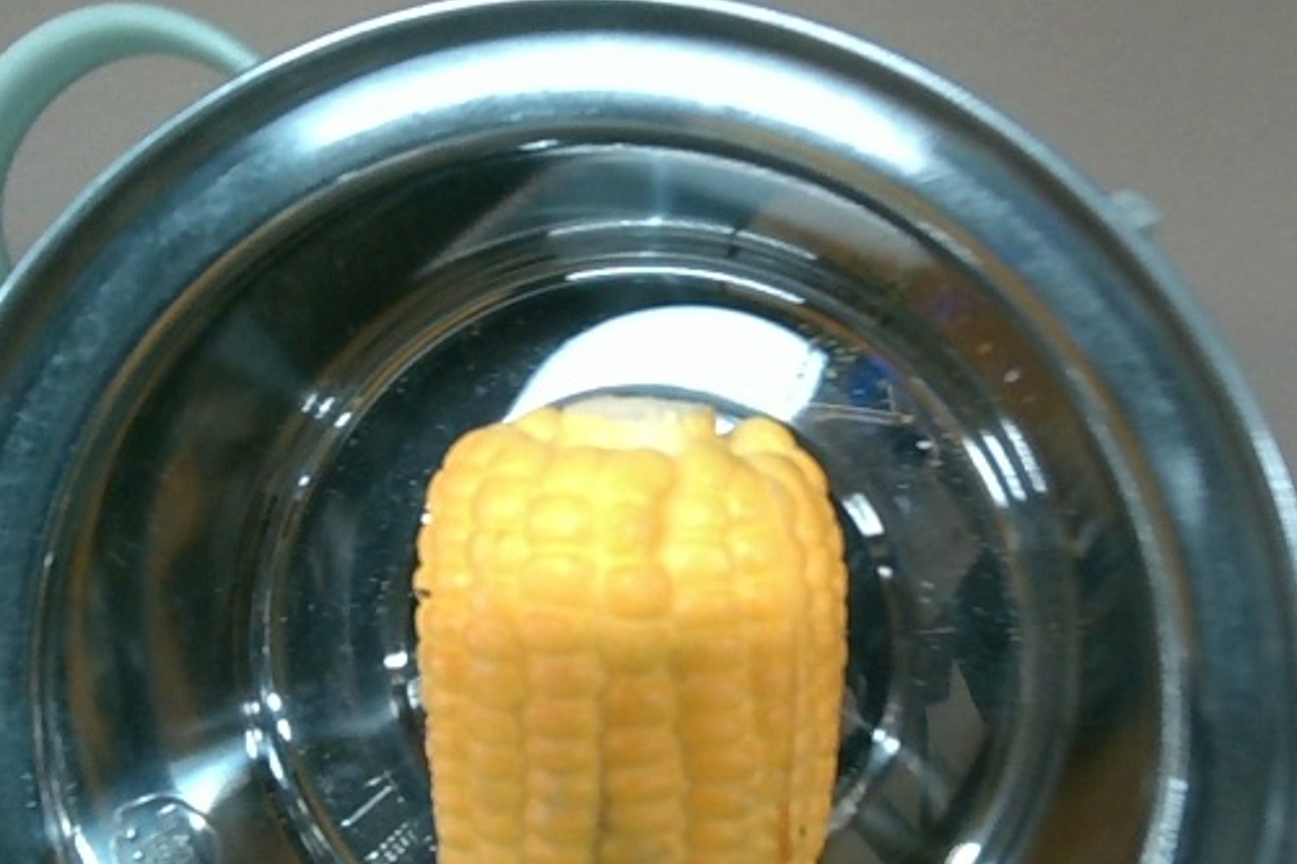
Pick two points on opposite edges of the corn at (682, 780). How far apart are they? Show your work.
True size ~ 4.4 cm
Endpoints: (431, 780), (831, 780)
Size in pixels = 831 - 431 = 400 px
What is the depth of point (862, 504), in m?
0.244
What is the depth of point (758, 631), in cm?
10.0
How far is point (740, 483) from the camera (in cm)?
10.4
